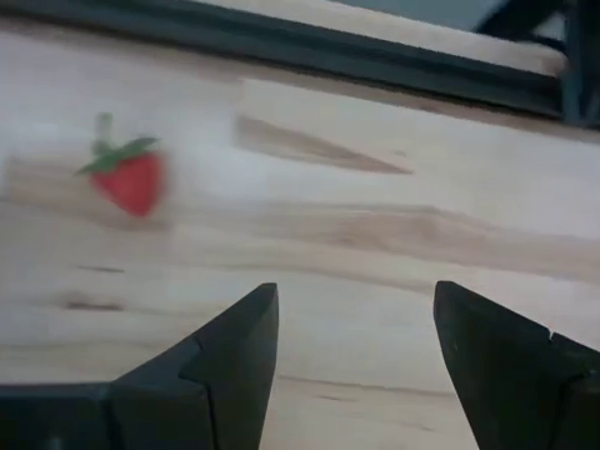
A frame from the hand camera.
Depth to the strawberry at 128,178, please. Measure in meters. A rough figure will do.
0.20 m
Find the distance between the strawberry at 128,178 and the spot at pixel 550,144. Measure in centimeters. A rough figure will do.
25 cm
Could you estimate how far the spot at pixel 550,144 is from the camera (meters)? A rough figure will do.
0.25 m
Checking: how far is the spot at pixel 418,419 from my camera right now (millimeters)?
236 mm
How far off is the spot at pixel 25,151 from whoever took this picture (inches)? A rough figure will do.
9 in
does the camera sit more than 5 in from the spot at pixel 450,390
yes
